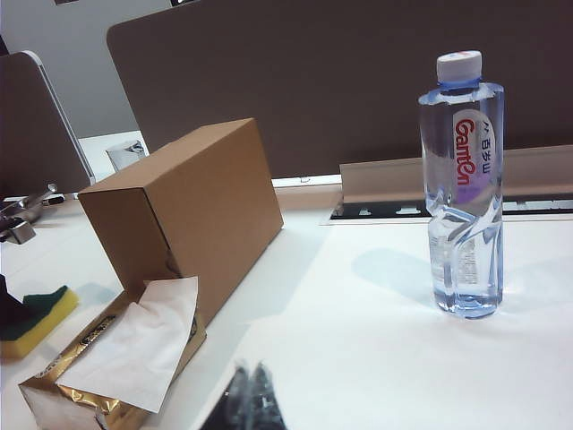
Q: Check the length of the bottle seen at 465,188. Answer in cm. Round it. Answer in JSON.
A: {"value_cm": 23}
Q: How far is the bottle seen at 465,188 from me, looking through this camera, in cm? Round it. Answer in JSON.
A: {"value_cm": 33}
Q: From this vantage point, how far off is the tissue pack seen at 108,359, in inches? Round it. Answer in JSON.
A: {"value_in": 14}
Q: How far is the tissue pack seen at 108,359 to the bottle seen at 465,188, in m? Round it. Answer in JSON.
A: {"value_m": 0.33}
